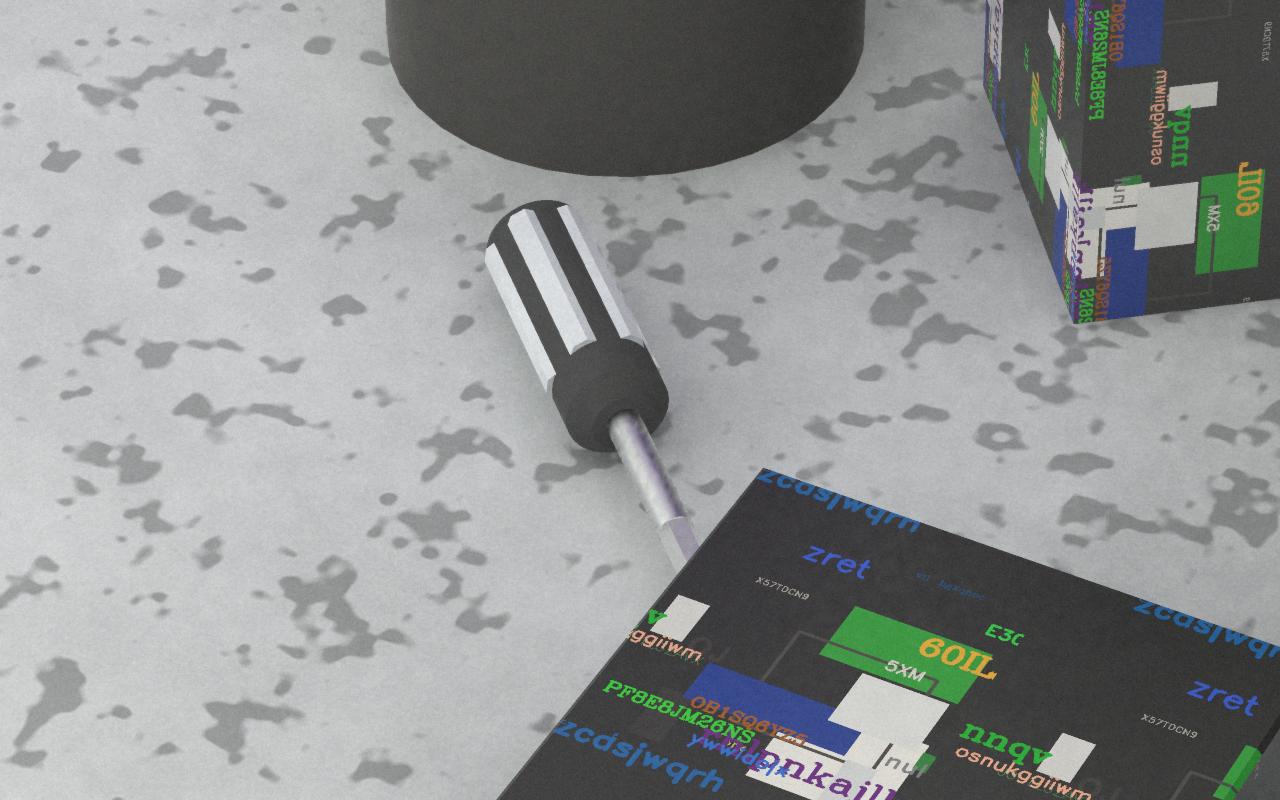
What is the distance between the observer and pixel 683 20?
31.11 inches

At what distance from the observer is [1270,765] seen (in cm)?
67.5

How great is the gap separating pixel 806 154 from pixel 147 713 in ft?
0.506

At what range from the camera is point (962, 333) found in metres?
0.778

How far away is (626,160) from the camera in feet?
2.644

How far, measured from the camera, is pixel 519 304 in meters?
0.767

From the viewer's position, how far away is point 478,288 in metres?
0.788

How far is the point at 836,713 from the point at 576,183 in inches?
6.08

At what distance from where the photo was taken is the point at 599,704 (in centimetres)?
67.7

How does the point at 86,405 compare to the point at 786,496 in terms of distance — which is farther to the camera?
the point at 86,405

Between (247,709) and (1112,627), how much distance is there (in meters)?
0.120

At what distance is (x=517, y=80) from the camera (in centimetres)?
80.1

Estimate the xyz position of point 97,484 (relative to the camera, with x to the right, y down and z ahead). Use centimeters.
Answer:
(-7.8, 1.2, 75.5)

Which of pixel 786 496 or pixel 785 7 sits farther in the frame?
pixel 785 7

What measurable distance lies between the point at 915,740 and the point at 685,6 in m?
0.158

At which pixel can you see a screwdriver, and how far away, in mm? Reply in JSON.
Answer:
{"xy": [589, 352], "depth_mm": 752}

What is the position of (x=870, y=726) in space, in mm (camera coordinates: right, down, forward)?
(29, 42, 674)
